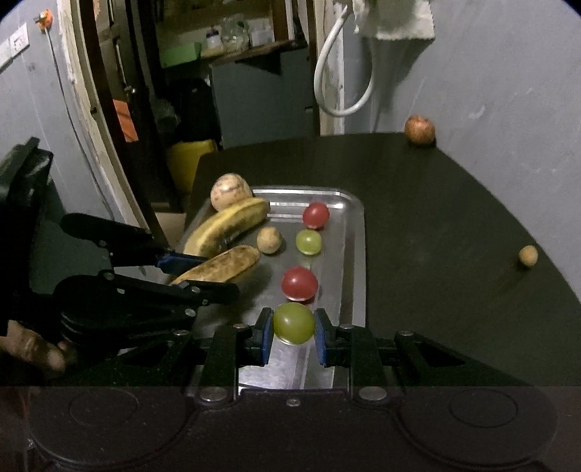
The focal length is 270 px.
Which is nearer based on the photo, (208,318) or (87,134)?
(208,318)

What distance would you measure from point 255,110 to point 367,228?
957 millimetres

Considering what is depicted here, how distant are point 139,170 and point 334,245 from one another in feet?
5.224

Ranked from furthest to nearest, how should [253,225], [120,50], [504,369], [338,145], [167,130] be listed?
[167,130] > [120,50] > [338,145] > [253,225] > [504,369]

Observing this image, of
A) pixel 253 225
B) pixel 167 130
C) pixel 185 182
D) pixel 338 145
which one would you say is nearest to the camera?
pixel 253 225

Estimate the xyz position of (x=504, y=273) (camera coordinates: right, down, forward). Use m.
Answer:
(0.247, 0.029, 0.250)

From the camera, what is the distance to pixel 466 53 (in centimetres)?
30.6

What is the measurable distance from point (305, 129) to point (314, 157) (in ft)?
2.638

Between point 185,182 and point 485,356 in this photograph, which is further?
point 185,182

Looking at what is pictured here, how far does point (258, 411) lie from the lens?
50 millimetres

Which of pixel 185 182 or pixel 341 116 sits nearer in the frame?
pixel 341 116

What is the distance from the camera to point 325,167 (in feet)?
1.403

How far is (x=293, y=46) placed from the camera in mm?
936

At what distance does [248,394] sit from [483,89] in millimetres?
504

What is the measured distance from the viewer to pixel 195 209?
14.55 inches

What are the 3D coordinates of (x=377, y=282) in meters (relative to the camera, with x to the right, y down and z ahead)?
(0.082, 0.033, 0.262)

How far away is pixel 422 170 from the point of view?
0.415 metres

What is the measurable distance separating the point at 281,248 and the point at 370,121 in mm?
662

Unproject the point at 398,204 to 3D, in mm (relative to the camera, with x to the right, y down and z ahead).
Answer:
(141, -61, 349)

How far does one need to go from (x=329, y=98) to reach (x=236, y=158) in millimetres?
428

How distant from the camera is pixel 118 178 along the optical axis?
0.746 metres

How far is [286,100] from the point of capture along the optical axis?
41.19 inches

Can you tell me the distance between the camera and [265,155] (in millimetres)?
473
